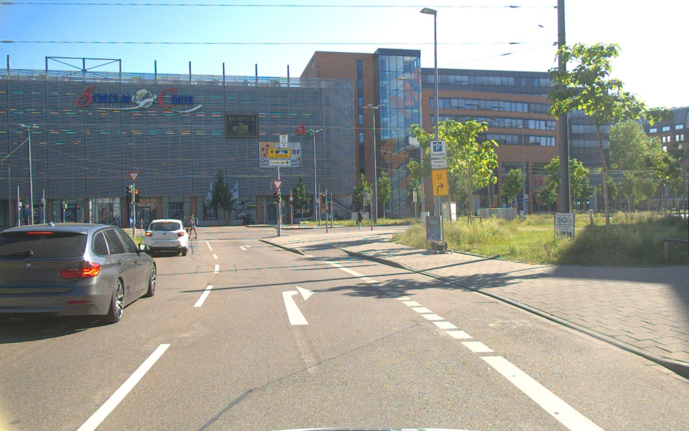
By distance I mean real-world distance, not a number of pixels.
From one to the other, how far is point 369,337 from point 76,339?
369cm

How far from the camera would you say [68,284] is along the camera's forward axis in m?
7.16

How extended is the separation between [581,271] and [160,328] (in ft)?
31.0

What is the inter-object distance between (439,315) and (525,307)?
168 centimetres

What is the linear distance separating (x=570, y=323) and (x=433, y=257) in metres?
10.9

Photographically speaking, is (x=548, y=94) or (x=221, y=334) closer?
(x=221, y=334)

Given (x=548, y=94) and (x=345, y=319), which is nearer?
(x=345, y=319)

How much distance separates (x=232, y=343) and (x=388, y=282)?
6.74 metres

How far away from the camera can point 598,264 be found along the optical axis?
1481 centimetres

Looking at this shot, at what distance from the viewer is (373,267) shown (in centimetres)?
1765

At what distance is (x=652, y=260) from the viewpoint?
47.9ft

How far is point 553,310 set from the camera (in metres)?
9.10

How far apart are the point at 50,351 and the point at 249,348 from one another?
2339 millimetres

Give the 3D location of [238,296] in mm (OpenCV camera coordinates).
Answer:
(-2181, 1559, 11278)

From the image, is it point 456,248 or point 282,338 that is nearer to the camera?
point 282,338

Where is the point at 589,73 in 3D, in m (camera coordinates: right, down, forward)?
(6.73, -3.71, 16.30)

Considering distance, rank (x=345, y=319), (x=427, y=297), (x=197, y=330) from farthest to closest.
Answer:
(x=427, y=297) → (x=345, y=319) → (x=197, y=330)

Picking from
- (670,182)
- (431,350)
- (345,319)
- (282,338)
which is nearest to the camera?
(431,350)

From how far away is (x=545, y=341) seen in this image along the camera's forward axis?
22.9ft

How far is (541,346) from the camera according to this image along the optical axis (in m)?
6.68

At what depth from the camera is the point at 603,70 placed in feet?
52.5

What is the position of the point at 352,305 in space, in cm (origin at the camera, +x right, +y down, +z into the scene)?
(5, 152, 989)

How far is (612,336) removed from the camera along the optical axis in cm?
723
